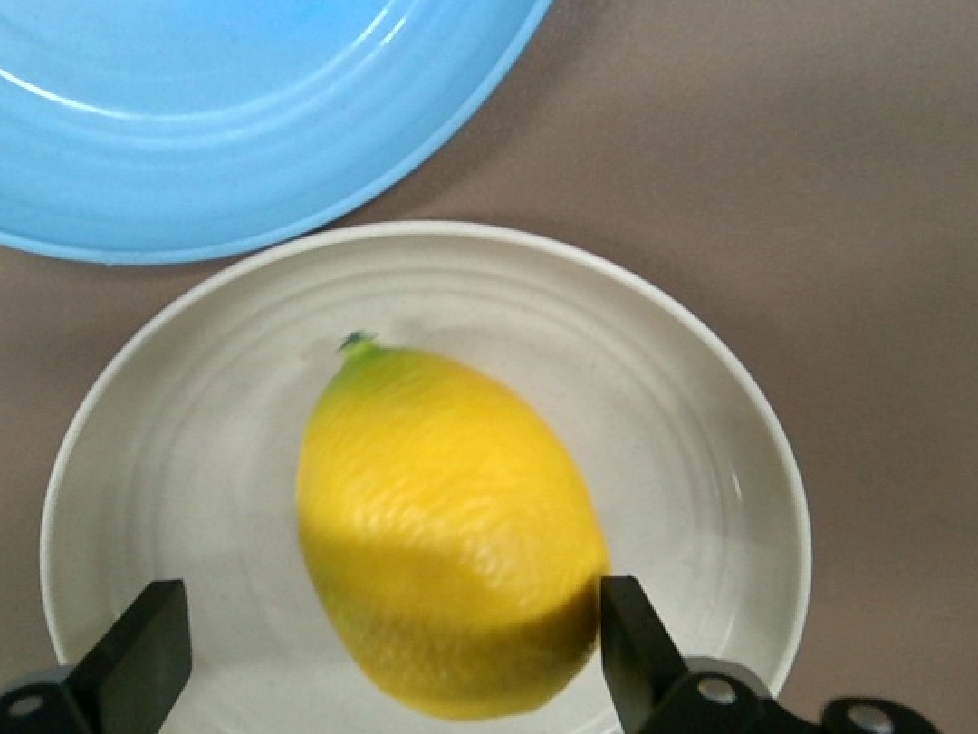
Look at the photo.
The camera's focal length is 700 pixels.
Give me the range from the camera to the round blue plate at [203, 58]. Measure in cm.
16 cm
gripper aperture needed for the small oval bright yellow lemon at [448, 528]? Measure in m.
0.07 m
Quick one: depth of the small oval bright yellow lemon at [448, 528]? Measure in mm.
139 mm
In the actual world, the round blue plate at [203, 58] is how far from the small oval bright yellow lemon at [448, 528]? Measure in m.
0.12 m
